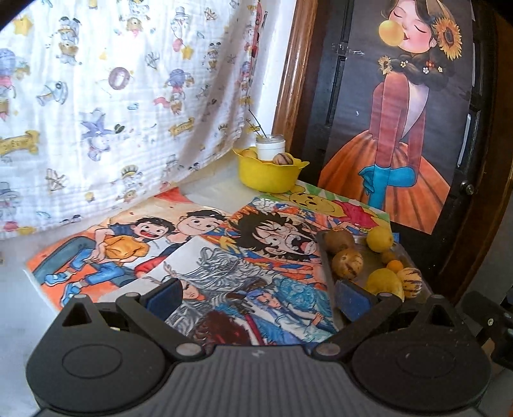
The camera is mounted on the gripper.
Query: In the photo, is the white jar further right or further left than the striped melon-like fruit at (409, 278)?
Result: Left.
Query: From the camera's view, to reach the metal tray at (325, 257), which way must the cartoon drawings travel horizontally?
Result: Right.
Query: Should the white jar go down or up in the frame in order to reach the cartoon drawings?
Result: Down.
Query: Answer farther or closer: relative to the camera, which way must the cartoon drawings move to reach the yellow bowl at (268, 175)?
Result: Farther.
